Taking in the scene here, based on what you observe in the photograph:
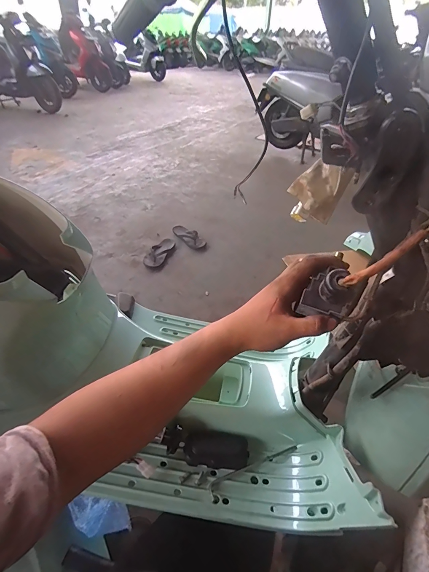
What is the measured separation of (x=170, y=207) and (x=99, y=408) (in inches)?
70.19

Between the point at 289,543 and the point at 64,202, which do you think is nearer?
the point at 289,543

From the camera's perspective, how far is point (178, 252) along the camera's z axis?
61.62 inches

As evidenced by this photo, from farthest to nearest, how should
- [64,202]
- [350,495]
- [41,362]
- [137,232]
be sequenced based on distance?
[64,202] → [137,232] → [41,362] → [350,495]

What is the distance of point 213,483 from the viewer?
0.500m

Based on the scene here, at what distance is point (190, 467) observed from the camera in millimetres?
519

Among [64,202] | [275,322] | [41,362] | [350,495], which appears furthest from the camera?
[64,202]

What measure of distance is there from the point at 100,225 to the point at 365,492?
1689 millimetres

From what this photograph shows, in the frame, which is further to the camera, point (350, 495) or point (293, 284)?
point (350, 495)

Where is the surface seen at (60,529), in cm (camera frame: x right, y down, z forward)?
(-33.8, 53.4, 66.8)

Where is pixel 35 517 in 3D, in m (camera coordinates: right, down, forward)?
(-0.148, 0.192, 0.252)

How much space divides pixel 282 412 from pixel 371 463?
14.7 centimetres

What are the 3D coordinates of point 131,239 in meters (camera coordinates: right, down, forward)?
(-0.449, -0.251, 1.645)

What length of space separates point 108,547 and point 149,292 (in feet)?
2.918

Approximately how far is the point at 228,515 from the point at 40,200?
59.6cm

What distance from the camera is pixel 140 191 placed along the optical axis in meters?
2.074

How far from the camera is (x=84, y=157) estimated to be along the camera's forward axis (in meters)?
2.431

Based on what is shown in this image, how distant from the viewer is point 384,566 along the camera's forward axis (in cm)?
66.3

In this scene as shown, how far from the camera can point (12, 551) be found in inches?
9.25

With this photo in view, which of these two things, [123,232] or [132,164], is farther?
[132,164]

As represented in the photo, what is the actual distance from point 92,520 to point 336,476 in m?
0.564

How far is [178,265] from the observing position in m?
1.486

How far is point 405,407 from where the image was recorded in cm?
44.4
